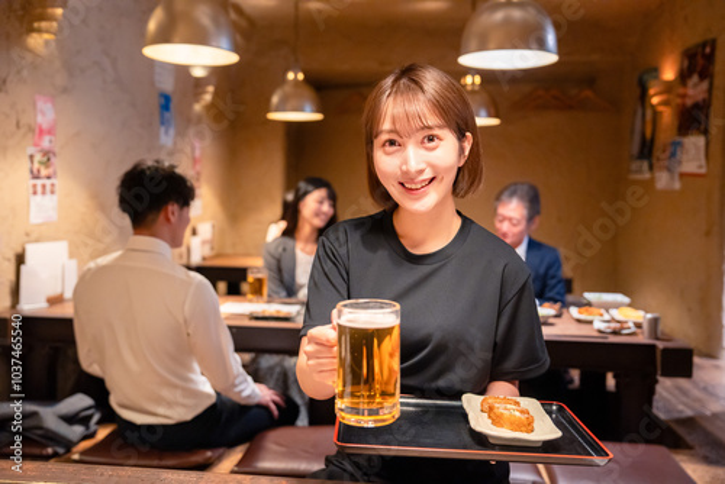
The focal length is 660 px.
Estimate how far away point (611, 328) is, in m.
2.83
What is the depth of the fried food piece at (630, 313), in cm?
308.6
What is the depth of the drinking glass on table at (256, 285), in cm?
338.7
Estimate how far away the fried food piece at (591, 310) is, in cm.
309.2
